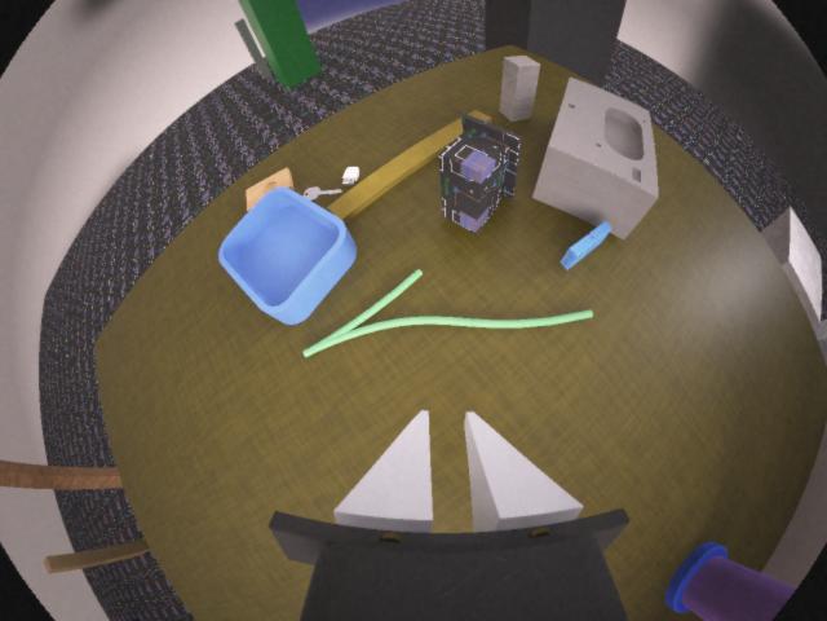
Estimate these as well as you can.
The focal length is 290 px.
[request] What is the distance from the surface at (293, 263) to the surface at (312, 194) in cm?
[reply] 9.7 cm
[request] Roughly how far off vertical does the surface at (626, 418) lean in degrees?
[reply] 90 deg
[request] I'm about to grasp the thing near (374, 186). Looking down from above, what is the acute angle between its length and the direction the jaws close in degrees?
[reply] 45 deg
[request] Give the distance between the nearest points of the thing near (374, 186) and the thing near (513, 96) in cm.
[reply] 2.8 cm
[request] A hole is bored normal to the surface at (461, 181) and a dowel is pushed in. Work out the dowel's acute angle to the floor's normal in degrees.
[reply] 90 deg
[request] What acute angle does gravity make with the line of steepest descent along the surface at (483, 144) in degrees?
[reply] 90 deg
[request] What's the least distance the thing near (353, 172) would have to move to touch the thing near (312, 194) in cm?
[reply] 0.6 cm
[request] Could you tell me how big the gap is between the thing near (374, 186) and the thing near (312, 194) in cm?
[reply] 1.1 cm
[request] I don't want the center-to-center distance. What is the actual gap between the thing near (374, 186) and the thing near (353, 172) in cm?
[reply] 0.8 cm
